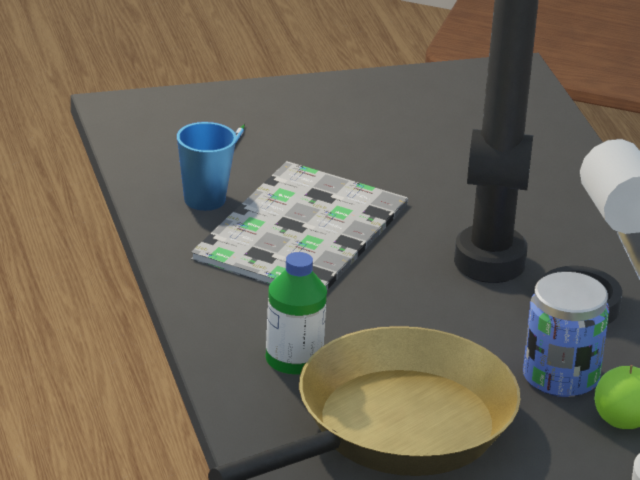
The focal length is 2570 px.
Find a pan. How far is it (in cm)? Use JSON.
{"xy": [397, 404], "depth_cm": 282.7}
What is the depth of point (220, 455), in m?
2.739
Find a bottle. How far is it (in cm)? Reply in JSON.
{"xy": [295, 315], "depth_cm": 283.0}
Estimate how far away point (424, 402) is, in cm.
283.2
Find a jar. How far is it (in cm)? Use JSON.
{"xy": [566, 334], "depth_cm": 281.0}
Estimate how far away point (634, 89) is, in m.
4.318
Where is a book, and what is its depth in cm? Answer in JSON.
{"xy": [300, 224], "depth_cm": 312.1}
